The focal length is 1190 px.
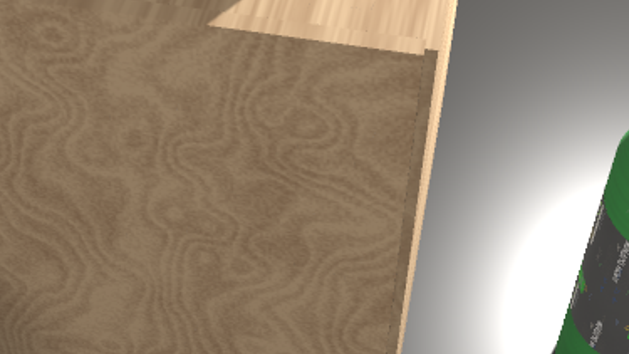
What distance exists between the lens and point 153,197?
37.8 centimetres

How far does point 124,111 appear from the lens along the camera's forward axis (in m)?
0.35

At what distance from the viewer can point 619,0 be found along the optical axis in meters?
0.75

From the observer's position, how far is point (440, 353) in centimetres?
58.2

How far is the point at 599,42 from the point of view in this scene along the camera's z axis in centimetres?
72.9

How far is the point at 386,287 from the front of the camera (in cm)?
39.0

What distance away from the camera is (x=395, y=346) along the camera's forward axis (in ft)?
1.38
